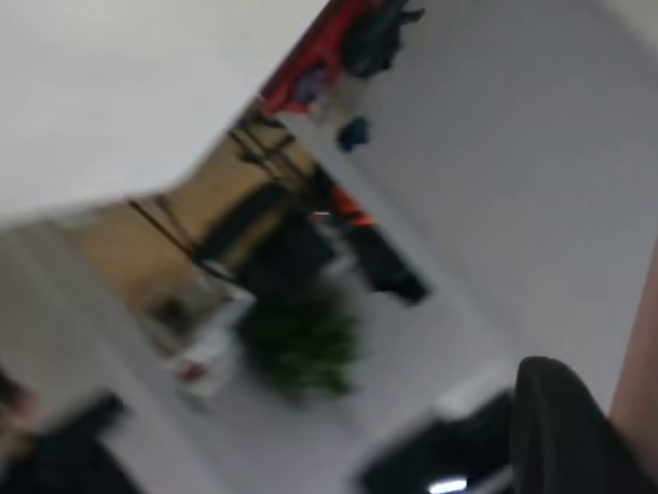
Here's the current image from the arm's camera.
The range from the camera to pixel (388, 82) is 1.7 m.
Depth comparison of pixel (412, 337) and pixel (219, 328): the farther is pixel (412, 337).
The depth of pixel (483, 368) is 7.0 m.
